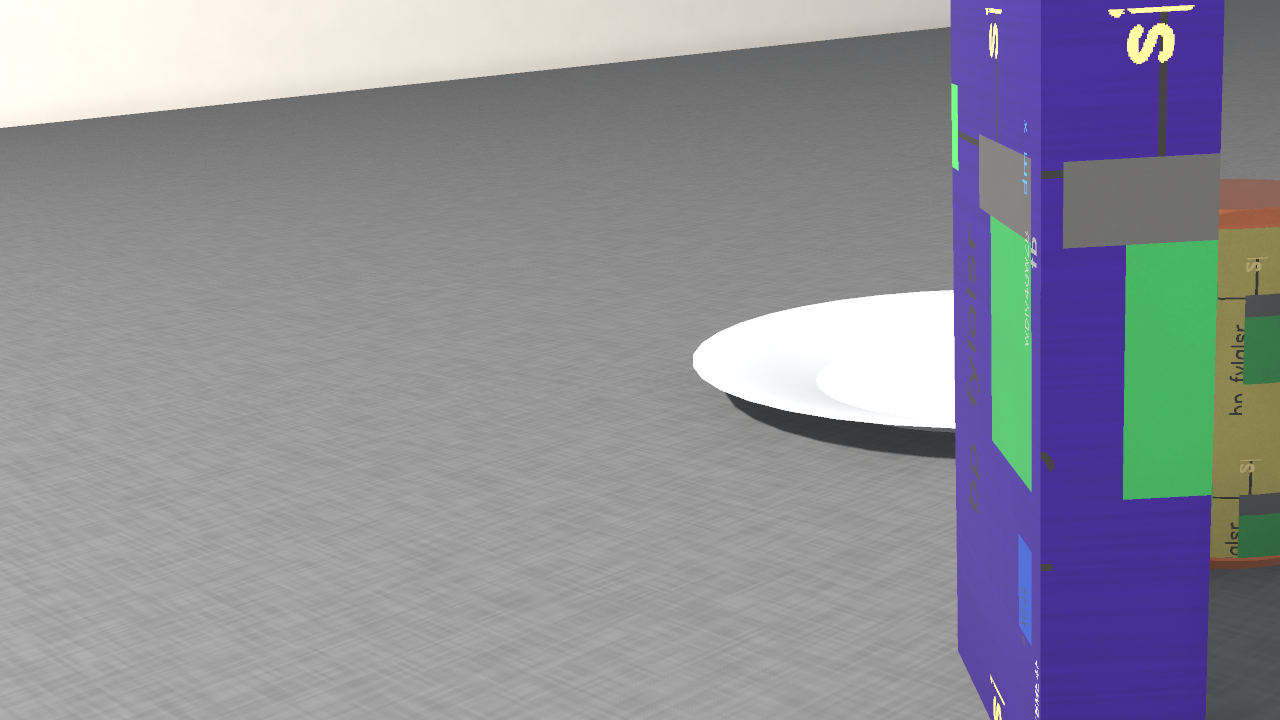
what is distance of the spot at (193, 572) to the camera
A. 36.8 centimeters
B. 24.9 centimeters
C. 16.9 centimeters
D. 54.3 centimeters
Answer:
D.
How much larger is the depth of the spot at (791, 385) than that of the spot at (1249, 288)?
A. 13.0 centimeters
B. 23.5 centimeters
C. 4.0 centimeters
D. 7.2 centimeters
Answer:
B.
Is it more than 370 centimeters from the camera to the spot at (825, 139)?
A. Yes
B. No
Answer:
B.
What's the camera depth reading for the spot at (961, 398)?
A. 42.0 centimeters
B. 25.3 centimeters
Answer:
A.
